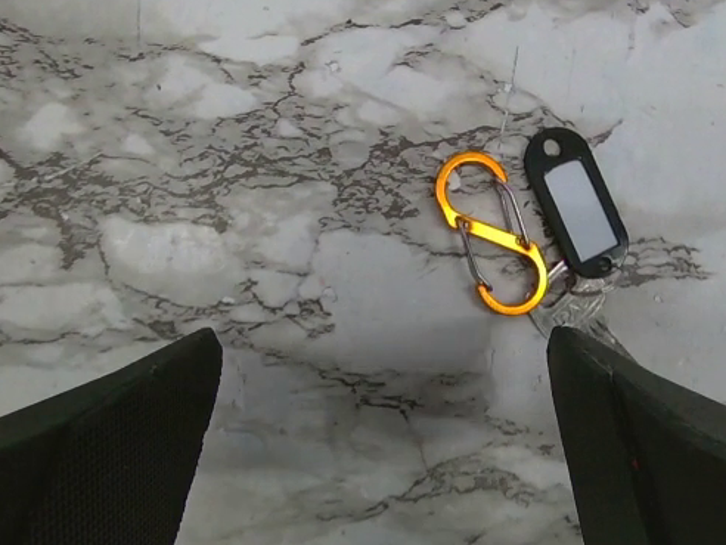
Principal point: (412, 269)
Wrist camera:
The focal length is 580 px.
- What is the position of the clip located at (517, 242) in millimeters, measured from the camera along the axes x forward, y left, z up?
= (172, -31, 8)
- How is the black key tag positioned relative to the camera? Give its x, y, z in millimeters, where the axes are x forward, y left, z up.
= (179, -46, 30)
